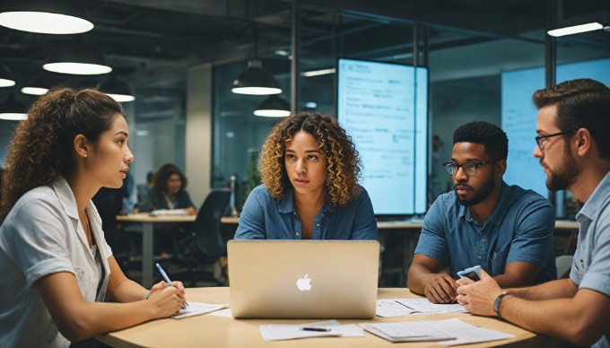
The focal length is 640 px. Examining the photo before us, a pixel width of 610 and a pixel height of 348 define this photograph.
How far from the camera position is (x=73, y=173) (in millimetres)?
2146

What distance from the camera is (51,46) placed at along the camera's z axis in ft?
37.8

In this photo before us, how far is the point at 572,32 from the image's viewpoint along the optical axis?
6.19m

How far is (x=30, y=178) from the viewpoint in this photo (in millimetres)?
2078

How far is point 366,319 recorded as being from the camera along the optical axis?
6.72 ft

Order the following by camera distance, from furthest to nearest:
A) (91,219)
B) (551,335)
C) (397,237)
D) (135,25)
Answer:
(135,25) → (397,237) → (91,219) → (551,335)

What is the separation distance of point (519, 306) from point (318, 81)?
1058 cm

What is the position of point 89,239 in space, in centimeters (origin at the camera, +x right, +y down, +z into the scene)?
(-78, 23, 230)

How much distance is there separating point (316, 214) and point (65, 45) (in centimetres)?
406

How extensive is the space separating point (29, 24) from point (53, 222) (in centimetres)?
268

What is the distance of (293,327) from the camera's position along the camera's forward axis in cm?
191

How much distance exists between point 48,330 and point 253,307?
0.64 m

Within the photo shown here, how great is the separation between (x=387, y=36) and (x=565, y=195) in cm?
351

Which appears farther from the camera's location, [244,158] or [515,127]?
[244,158]

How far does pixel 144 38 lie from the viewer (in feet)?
37.5

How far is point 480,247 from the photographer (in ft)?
9.04

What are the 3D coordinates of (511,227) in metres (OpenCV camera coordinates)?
(0.87, 0.23, 2.69)

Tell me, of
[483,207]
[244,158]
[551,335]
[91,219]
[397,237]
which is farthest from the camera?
[244,158]

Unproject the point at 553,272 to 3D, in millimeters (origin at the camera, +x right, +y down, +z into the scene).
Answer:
(1057, 419, 2719)

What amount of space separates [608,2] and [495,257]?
6.05m

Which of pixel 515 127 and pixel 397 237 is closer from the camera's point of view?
pixel 397 237

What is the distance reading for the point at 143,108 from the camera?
572 inches

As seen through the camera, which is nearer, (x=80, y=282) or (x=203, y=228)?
(x=80, y=282)
